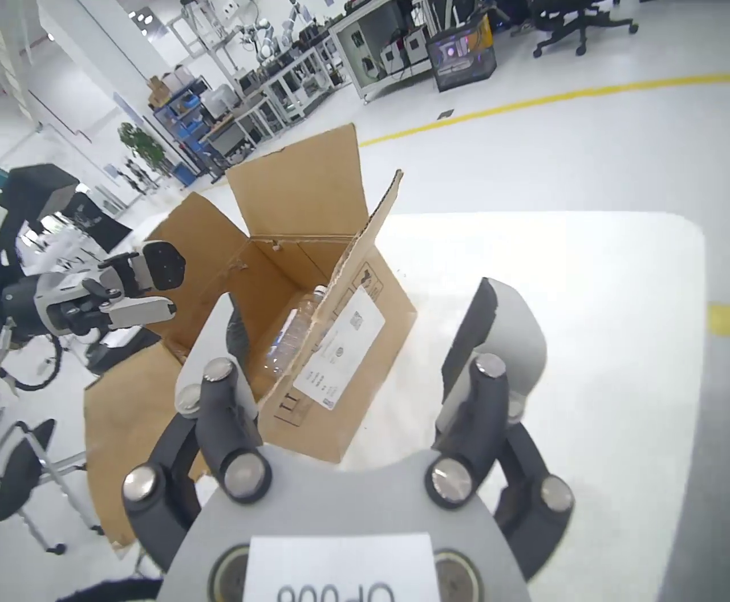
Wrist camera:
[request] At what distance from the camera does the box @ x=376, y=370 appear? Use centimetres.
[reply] 35.6 centimetres.
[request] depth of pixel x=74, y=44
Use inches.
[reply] 167.1 inches.
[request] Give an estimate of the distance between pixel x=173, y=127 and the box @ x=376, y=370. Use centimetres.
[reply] 714.4 centimetres.
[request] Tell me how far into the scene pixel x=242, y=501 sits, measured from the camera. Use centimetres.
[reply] 5.4 centimetres.
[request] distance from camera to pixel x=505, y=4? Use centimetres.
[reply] 231.8 centimetres.
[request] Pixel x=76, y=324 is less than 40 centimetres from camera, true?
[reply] Yes.
